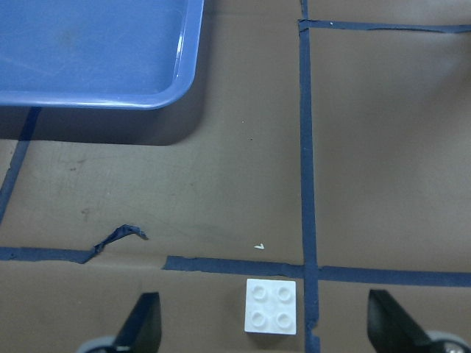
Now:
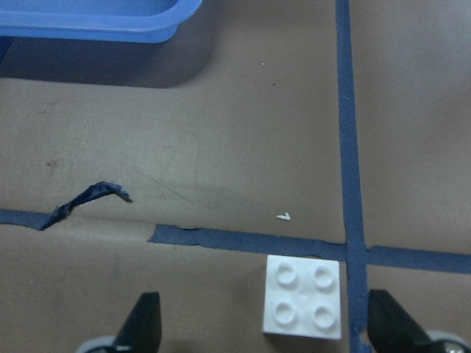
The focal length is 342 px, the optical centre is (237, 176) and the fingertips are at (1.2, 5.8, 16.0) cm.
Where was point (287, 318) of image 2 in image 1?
[260, 322]
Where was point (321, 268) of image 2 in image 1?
[283, 288]
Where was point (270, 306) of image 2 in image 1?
[249, 314]
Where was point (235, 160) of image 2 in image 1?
[223, 204]
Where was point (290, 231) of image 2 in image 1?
[264, 257]
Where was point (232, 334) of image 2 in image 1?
[223, 333]
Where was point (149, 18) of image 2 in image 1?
[154, 95]
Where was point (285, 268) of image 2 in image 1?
[259, 288]
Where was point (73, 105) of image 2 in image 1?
[96, 162]
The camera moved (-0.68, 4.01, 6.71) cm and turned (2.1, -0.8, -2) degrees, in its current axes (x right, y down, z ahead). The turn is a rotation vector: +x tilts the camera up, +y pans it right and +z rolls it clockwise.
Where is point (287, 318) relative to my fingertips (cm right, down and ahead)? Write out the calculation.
Same point in image 1: (260, 322)
Lens distortion: small
Without the rotation = (260, 322) rotated by (-2.1, 0.8, 2) degrees = (260, 338)
Disparity in x = 260 - 287 = -27 px
Pixels from centre = 260 - 237 = 23 px
Depth = (focal length * move right - pixels from centre * move ahead) / disparity = (342 * (-0.68) - 23 * 6.71) / (-27) = (-232.56 - 154.33) / (-27) = -386.89 / (-27) = 14.3 cm
Right of the camera = (x - centre x) * depth / focal length = (287 - 237) * 14.3 / 342 = 2.1 cm
Down from the camera = (y - centre y) * depth / focal length = (318 - 176) * 14.3 / 342 = 5.9 cm
Offset = (right, down, depth) - fingertips = (2.1, 5.9, 14.3) - (1.2, 5.8, 16.0) = (0.9, 0.1, -1.7) cm
Would the fingertips close on that exact spot? yes
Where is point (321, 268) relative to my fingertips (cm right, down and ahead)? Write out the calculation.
Same point in image 1: (283, 288)
Lens distortion: small
Without the rotation = (283, 288) rotated by (-2.1, 0.8, 2) degrees = (284, 304)
Disparity in x = 284 - 321 = -37 px
Pixels from centre = 284 - 237 = 47 px
Depth = (focal length * move right - pixels from centre * move ahead) / disparity = (342 * (-0.68) - 47 * 6.71) / (-37) = (-232.56 - 315.37) / (-37) = -547.93 / (-37) = 14.8 cm
Right of the camera = (x - centre x) * depth / focal length = (321 - 237) * 14.8 / 342 = 3.6 cm
Down from the camera = (y - centre y) * depth / focal length = (268 - 176) * 14.8 / 342 = 4.0 cm
Offset = (right, down, depth) - fingertips = (3.6, 4.0, 14.8) - (1.2, 5.8, 16.0) = (2.4, -1.8, -1.2) cm
Would the fingertips close on that exact spot? no
